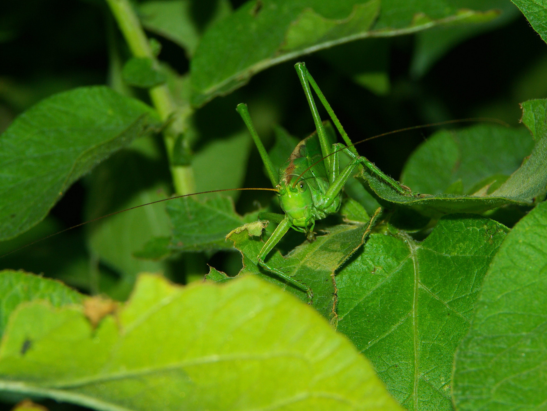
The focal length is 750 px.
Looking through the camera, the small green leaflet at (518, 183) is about 12.1cm away.
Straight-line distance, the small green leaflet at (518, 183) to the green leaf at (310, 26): 6.4cm.
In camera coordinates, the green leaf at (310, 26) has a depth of 16.4cm.
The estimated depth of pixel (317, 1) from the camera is 17.3cm.
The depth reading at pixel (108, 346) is 9.9cm.
